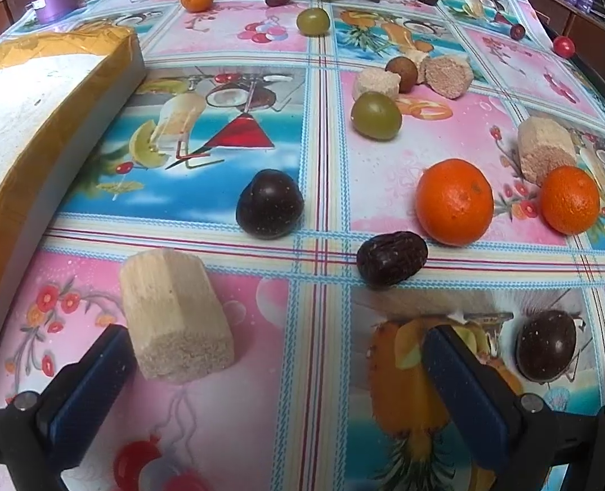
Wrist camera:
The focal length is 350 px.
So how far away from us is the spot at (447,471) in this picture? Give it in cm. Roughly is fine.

approximately 9 cm

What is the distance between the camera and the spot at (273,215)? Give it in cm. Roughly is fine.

approximately 12 cm

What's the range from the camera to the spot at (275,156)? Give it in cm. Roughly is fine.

approximately 16 cm

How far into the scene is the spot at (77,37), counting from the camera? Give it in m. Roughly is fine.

approximately 0.17 m

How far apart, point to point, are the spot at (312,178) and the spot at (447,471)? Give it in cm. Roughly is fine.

approximately 13 cm

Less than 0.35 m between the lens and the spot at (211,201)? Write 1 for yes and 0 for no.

1

